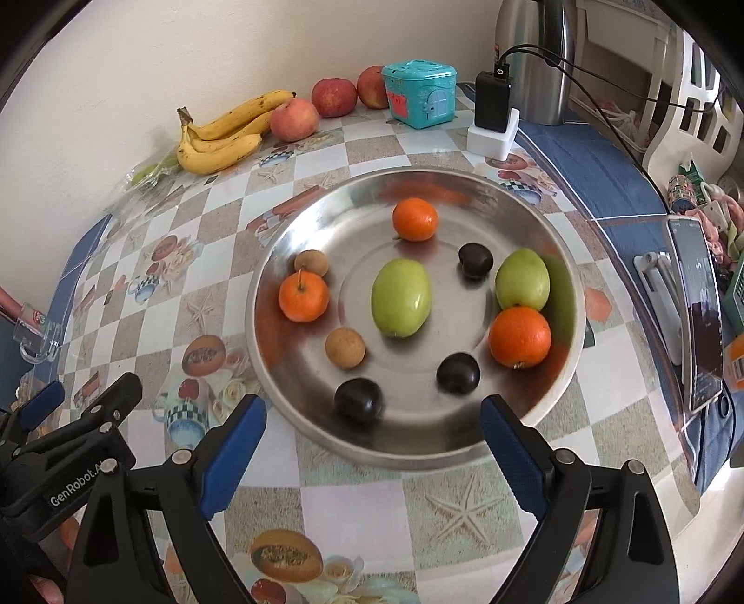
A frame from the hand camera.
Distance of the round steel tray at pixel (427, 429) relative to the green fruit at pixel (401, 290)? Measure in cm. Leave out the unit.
8.4
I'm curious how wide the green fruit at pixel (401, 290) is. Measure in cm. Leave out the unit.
3.6
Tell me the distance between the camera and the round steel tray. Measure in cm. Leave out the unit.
15.9
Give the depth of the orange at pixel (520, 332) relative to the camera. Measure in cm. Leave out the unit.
14.5
